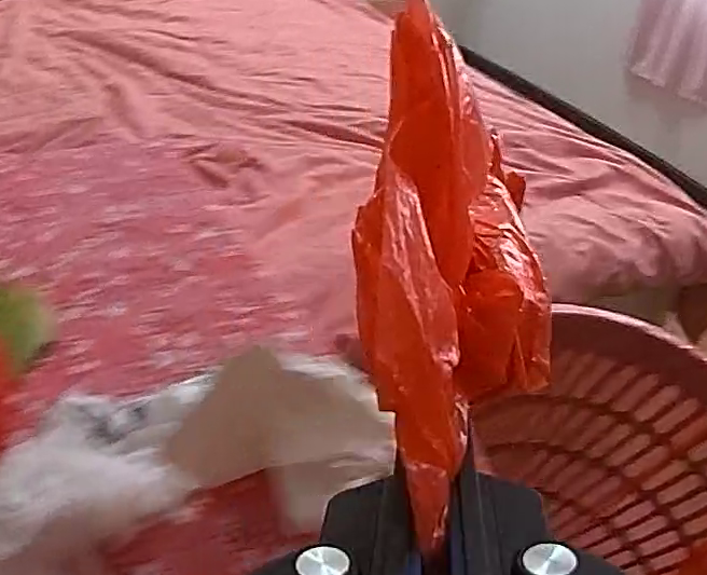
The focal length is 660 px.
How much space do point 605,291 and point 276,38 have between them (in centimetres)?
113.7

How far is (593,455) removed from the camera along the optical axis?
0.513m

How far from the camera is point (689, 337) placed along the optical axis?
1413 millimetres

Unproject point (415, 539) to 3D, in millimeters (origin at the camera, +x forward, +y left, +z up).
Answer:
(89, -8, -35)

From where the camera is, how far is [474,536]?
3.40 inches

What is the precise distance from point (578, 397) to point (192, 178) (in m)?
0.347

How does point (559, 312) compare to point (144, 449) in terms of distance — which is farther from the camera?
point (559, 312)

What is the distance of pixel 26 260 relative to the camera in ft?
1.302

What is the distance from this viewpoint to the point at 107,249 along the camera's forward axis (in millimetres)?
421

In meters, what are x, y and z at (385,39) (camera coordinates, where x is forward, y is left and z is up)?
(1.823, -0.080, 0.712)

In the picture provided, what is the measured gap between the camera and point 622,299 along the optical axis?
1147 millimetres

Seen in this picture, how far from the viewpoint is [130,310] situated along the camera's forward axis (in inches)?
14.93

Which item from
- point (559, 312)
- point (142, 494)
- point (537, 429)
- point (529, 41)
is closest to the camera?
point (142, 494)

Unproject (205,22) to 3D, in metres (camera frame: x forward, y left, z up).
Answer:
(1.737, 0.432, 0.735)

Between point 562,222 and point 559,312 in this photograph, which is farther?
point 562,222

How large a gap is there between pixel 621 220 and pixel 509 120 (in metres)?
0.437

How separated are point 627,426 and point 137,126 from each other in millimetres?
983

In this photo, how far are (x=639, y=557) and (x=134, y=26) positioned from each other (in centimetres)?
170.5

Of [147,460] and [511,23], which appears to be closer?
[147,460]

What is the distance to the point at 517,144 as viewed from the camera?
4.379 ft

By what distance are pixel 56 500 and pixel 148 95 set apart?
3.901 feet

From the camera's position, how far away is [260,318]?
0.393m

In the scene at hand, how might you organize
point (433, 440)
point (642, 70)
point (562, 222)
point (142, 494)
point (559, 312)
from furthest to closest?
point (642, 70) > point (562, 222) > point (559, 312) > point (142, 494) > point (433, 440)
